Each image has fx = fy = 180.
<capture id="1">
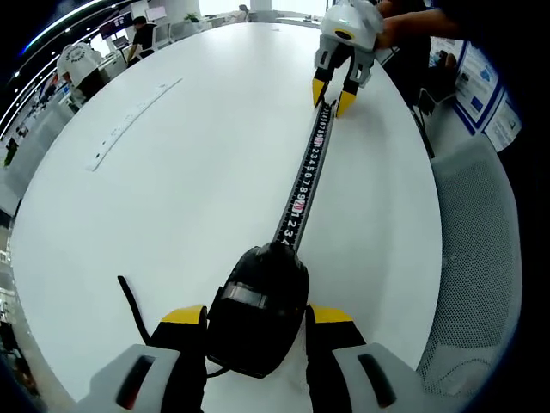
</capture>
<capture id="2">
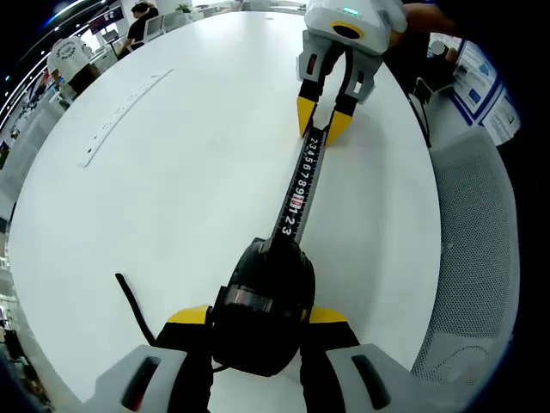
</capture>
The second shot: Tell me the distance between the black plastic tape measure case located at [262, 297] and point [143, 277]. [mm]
147 mm
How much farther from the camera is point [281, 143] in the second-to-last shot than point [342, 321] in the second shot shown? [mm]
144 mm
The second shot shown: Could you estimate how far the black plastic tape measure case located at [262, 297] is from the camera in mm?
73 mm
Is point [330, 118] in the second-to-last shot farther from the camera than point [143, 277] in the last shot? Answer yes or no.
yes
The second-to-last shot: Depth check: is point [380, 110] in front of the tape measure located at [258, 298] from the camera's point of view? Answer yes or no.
no
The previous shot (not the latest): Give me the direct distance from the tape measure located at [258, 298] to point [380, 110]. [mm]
429 mm
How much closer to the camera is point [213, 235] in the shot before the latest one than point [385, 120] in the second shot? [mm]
64 mm
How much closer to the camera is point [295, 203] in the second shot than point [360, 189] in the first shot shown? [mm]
29 mm
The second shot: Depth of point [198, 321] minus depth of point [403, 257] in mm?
-86 mm
